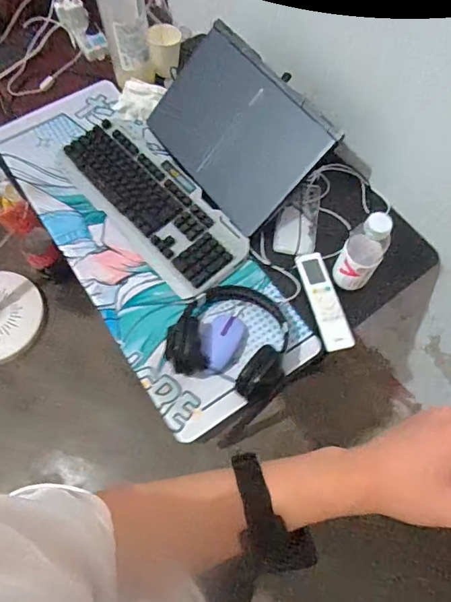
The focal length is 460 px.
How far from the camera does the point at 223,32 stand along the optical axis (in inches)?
35.93

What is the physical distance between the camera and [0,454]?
160.1 centimetres

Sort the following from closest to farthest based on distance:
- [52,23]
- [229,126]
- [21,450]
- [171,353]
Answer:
[171,353] → [229,126] → [52,23] → [21,450]

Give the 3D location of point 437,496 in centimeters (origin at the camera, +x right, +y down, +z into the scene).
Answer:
(15.5, 14.3, 34.0)

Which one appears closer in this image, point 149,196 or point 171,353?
point 171,353

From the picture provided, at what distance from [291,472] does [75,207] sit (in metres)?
0.748

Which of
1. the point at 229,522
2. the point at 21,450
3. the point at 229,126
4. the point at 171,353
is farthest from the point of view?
the point at 21,450

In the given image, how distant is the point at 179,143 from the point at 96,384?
99.0 centimetres

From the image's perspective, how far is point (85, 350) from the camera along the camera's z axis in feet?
5.398

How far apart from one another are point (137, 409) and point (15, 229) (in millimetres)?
730

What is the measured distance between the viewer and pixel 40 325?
5.335ft

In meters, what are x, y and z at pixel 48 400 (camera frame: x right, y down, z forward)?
(-0.620, 0.351, 1.631)

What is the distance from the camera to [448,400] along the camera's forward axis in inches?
46.61

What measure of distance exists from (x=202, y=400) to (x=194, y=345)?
94mm

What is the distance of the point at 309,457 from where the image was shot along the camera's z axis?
0.382 meters

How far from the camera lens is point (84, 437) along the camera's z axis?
5.319ft

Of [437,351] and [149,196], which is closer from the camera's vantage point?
[149,196]

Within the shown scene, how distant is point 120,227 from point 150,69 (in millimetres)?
403

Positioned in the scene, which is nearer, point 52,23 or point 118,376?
point 52,23

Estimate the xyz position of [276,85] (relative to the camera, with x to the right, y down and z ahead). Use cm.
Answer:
(9.5, -39.8, 85.7)

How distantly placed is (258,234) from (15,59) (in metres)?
0.903

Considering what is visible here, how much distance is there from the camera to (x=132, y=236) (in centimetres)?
90.7

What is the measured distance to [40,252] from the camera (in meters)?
1.586
